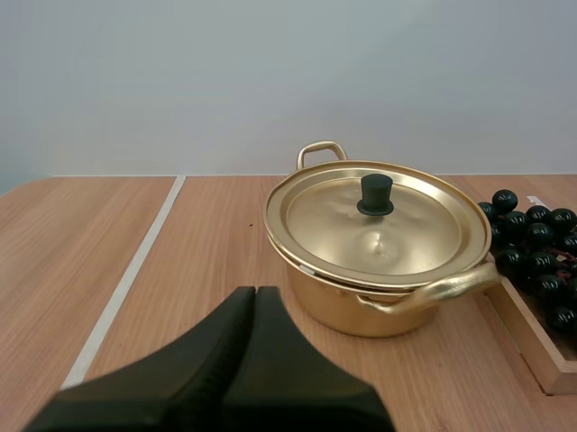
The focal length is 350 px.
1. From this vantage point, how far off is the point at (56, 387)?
Approximately 9 inches.
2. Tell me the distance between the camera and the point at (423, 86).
Approximately 16 inches.
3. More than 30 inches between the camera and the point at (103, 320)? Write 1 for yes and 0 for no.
0
